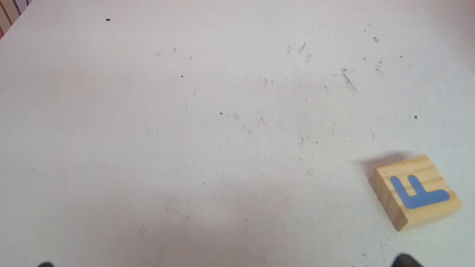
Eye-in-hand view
**Question:** 2 cm of clearance, enough for the block at (414, 194)?
**Answer:** No

**Question:** What distance is the block at (414, 194) from the camera at?
**Answer:** 15.9 cm

